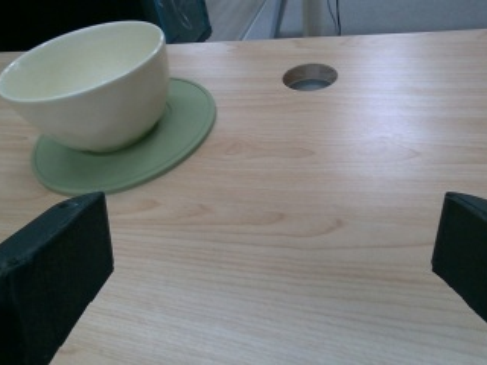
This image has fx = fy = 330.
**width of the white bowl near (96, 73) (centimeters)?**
About 10.1 centimeters.

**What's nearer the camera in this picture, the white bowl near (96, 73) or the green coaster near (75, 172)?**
The green coaster is nearer.

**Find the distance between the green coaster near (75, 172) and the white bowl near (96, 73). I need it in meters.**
About 0.101 meters apart.

